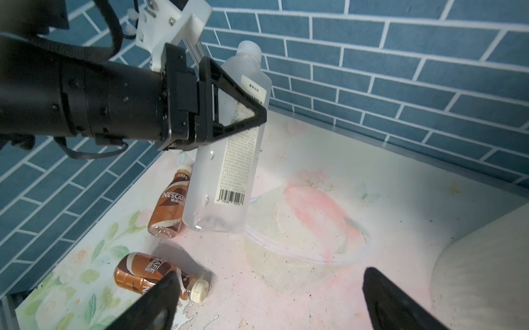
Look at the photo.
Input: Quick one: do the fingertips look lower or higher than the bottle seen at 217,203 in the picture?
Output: Lower.
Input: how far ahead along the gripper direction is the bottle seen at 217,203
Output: 9.1 centimeters.
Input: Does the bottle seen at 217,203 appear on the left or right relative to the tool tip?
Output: Left.
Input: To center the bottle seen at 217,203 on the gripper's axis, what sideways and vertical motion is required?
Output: Left 5.1 centimeters, down 2.3 centimeters.
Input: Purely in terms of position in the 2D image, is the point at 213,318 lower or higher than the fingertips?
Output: Lower.
